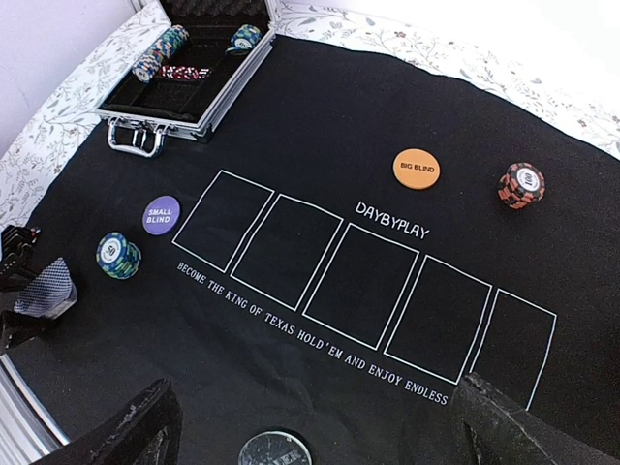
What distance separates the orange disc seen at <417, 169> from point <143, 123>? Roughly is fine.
approximately 33 cm

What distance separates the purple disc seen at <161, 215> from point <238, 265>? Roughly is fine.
approximately 11 cm

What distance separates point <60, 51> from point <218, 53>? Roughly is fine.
approximately 45 cm

